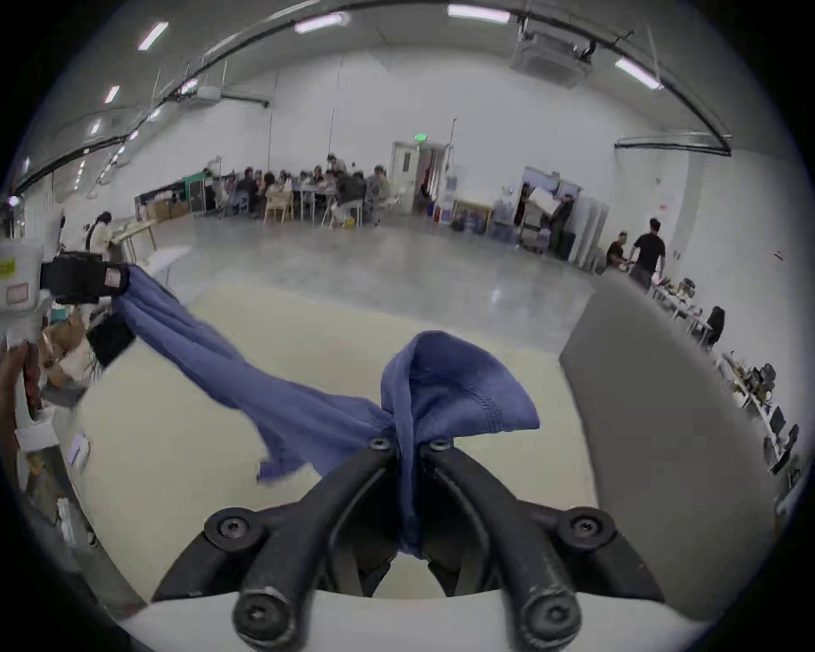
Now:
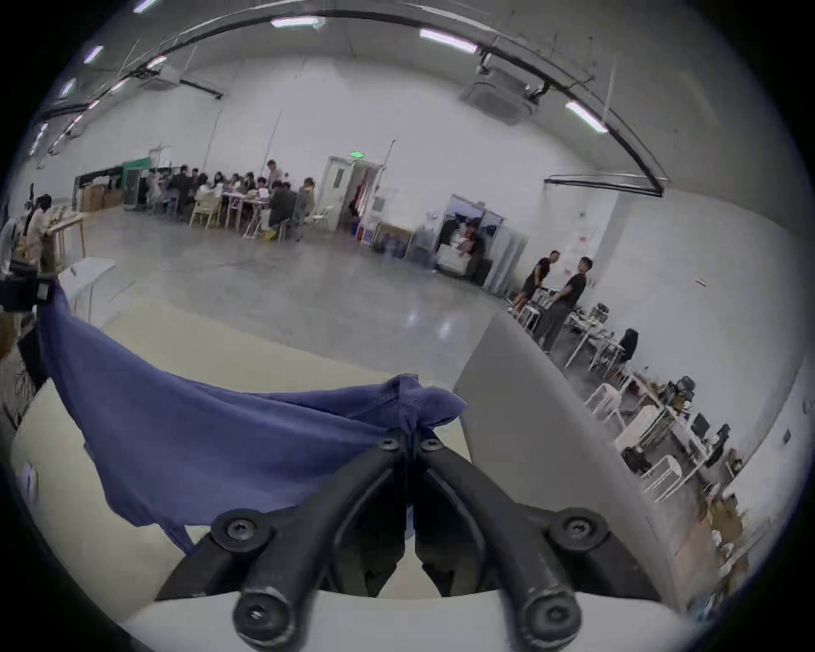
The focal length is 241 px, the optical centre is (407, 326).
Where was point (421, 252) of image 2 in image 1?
[501, 227]
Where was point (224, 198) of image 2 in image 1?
[295, 192]
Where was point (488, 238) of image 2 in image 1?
[567, 209]
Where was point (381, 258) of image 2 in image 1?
[461, 236]
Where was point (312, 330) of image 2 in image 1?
[401, 305]
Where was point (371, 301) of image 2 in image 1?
[457, 277]
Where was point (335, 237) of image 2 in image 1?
[412, 219]
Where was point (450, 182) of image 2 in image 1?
[520, 154]
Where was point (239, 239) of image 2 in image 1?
[316, 229]
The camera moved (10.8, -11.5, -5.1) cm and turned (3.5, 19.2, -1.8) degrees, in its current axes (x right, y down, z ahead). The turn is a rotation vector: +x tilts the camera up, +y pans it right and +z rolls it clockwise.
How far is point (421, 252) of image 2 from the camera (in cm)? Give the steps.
Match in image 1: (501, 227)
Lens distortion: too large to triangulate
Depth by eye ~ 601.0 cm
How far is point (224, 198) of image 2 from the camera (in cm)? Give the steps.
Match in image 1: (295, 192)
Lens distortion: too large to triangulate
Depth by eye ~ 370.1 cm
